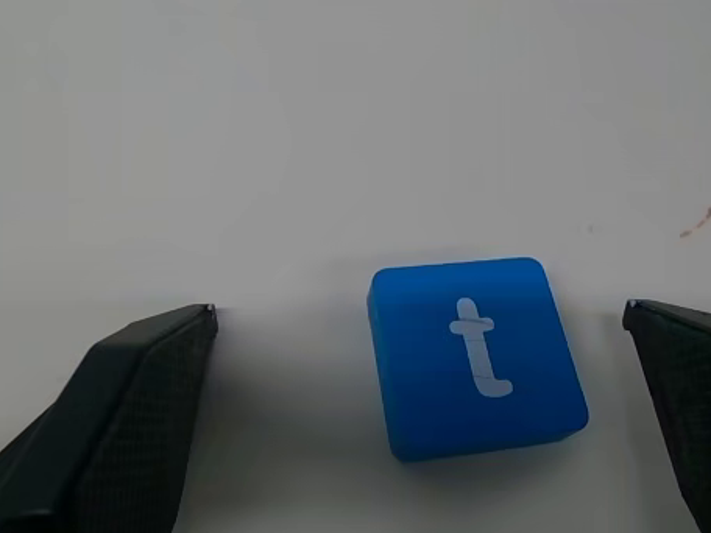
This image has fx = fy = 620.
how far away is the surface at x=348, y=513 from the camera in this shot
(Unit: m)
0.09 metres
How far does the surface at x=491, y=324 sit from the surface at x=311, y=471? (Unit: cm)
4 centimetres
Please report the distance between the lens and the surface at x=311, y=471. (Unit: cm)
10 centimetres
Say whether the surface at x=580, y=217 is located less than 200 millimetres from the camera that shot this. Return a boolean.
true
